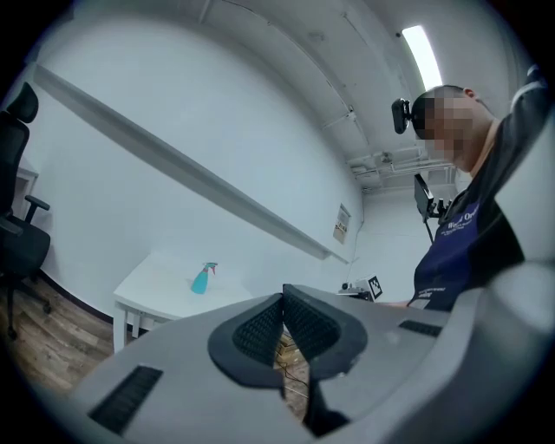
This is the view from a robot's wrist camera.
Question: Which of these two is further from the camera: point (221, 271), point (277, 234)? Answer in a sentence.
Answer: Point (277, 234) is further.

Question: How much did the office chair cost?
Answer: The photo can't show that.

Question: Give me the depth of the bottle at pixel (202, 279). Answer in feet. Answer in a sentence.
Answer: I'd say 2.2 ft.

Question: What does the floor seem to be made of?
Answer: The floor looks like wood or wood-effect planks.

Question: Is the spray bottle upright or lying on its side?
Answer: Upright.

